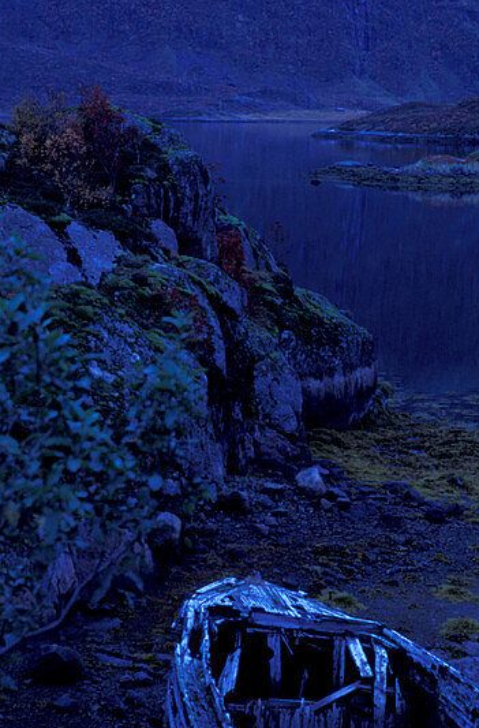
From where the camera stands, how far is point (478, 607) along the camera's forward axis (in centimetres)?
1649

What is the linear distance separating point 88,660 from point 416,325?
30.2m

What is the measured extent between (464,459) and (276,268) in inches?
348

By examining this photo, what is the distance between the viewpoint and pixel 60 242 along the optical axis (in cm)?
2058

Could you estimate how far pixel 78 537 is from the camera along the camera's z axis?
553 centimetres

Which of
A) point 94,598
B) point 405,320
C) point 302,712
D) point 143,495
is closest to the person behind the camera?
point 94,598

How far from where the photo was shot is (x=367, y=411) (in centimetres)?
2876

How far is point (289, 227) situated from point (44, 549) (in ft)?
206

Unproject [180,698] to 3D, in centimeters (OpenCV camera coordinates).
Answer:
(-57, 329, 1017)

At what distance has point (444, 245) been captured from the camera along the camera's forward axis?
62326 mm

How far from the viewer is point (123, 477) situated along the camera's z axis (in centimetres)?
484

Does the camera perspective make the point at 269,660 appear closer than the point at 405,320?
Yes

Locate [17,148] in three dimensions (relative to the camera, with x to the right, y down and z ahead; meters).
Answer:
(-5.56, -5.40, 25.17)

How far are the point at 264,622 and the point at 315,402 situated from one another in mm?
14893

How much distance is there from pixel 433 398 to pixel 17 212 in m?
16.2

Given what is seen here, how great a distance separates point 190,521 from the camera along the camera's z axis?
705 inches

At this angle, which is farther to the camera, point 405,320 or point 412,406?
point 405,320

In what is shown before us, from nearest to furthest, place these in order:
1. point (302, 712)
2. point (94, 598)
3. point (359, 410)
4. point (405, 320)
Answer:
point (94, 598) < point (302, 712) < point (359, 410) < point (405, 320)

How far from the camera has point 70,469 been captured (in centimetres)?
448

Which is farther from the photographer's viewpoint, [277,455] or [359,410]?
[359,410]

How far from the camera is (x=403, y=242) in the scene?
2466 inches

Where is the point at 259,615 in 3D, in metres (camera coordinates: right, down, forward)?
(0.25, 3.02, 12.38)

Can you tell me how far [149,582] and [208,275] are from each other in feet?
33.8
